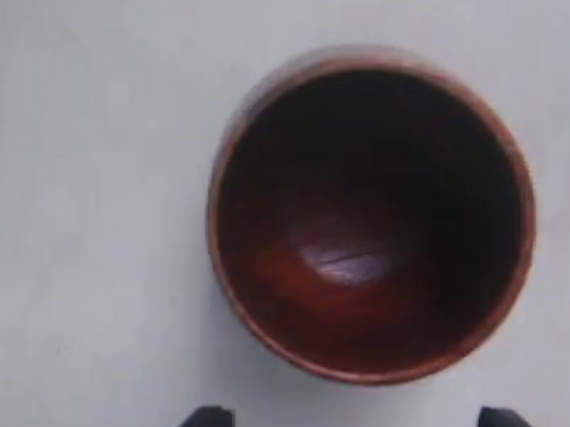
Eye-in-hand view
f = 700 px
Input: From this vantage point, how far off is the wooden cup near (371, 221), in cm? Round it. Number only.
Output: 20
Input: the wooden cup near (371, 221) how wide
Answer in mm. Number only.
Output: 66
